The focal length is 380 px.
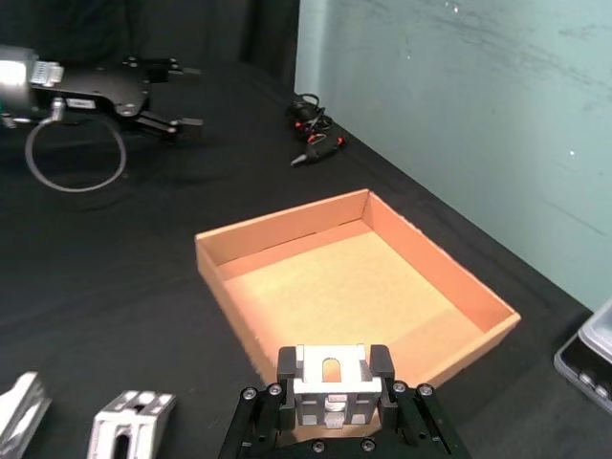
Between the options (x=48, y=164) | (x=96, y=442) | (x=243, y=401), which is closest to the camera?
(x=243, y=401)

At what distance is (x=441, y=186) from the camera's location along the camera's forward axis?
83.2 centimetres

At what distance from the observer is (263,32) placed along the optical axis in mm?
920

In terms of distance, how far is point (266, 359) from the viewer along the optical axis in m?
0.254

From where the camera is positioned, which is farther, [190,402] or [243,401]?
[190,402]

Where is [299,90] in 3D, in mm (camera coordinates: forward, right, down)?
(1133, -17, -422)

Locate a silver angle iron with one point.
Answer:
(331, 385)

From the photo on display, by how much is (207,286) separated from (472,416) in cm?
23.7

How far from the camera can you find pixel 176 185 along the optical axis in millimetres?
446

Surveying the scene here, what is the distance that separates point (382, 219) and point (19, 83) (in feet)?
1.197

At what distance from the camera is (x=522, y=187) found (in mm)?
676

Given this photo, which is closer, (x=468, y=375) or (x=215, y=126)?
(x=468, y=375)

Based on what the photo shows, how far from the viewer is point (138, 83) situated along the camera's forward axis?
36.7cm

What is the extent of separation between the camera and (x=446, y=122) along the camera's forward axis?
78.0 cm

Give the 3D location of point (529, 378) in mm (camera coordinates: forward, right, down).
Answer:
(311, 187, 124)

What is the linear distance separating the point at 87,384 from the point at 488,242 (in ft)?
1.382

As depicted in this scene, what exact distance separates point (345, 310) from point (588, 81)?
53.1 centimetres

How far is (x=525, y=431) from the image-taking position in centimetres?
27.5
